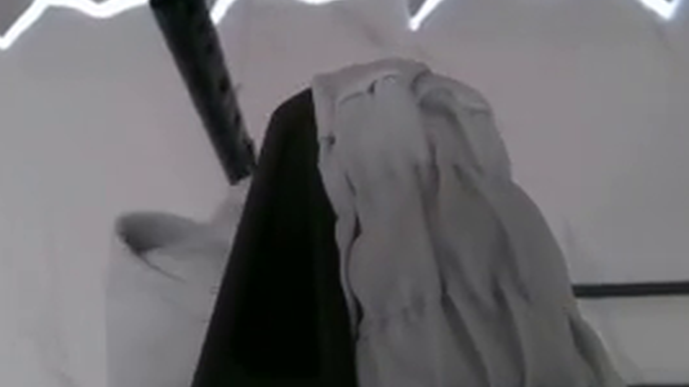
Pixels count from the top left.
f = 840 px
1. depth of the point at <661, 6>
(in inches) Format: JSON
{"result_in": 56.9}
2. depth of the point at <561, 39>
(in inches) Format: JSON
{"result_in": 56.6}
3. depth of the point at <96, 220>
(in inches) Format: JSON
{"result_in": 53.2}
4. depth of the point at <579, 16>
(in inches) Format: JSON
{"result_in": 57.2}
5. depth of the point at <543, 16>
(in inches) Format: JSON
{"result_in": 57.4}
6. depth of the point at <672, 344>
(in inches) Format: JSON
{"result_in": 46.7}
